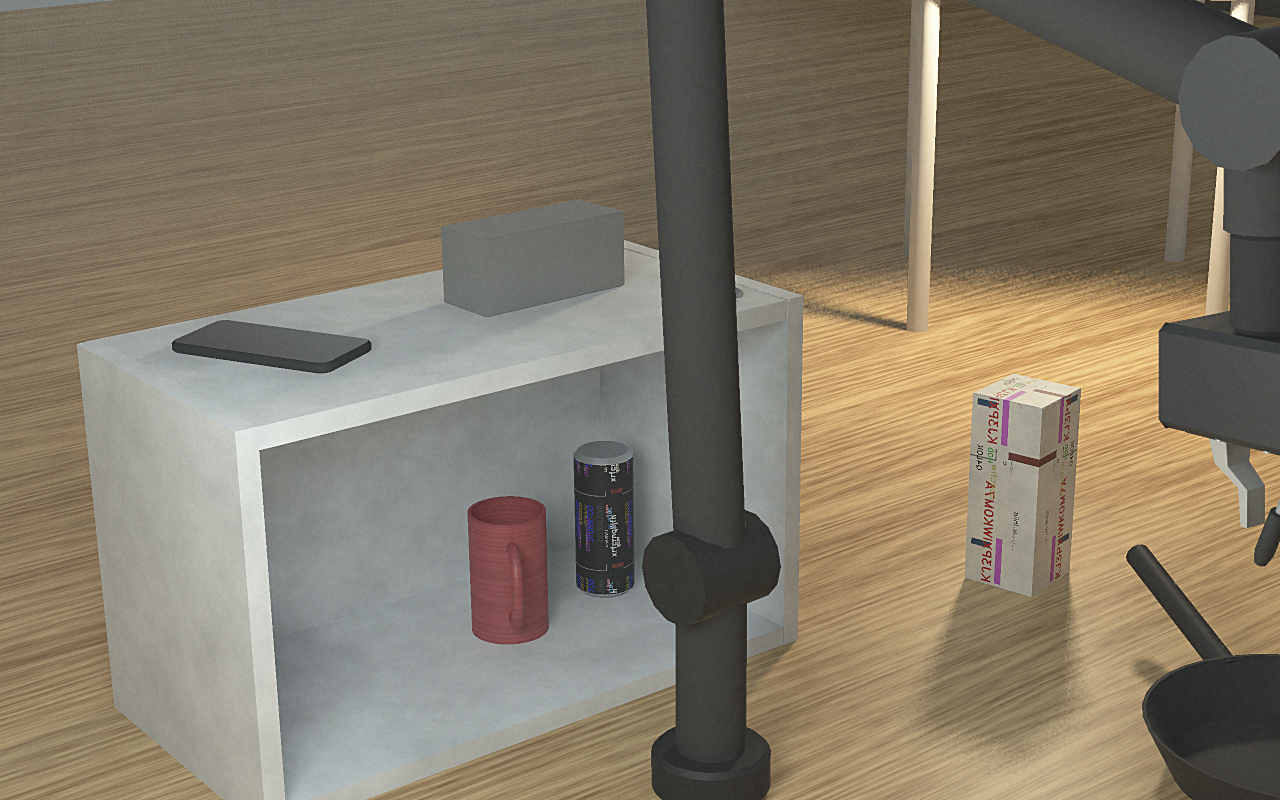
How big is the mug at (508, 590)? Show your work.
Real span ≈ 12.9 cm
Edges: (505, 496), (511, 644)
Apparent span = √((511 − 505)² + (644 − 496)²) = 148 px
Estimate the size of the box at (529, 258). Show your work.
Real span ≈ 15.5 cm
Edges: (443, 275), (623, 240)
Apparent span = √((623 − 443)² + (275 − 240)²) = 183 px
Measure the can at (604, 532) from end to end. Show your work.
Real span ≈ 14.1 cm
Edges: (602, 441), (606, 597)
Apparent span = √((606 − 602)² + (597 − 441)²) = 156 px
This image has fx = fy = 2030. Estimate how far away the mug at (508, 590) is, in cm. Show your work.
Depth = focal length × real span / apparent span = 2030 × 12.9 / 148 = 176.9 cm
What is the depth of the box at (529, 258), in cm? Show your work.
Depth = focal length × real span / apparent span = 2030 × 15.5 / 183 = 171.9 cm
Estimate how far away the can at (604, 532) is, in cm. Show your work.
Depth = focal length × real span / apparent span = 2030 × 14.1 / 156 = 183.5 cm
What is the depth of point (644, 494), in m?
1.893
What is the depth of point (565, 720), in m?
1.637
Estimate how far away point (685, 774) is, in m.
1.496
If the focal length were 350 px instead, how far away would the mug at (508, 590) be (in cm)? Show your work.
Depth = focal length × real span / apparent span = 350 × 12.9 / 148 = 30.5 cm
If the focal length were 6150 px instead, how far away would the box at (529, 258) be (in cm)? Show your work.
Depth = focal length × real span / apparent span = 6150 × 15.5 / 183 = 520.9 cm
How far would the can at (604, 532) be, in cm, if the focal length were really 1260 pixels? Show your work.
Depth = focal length × real span / apparent span = 1260 × 14.1 / 156 = 113.9 cm
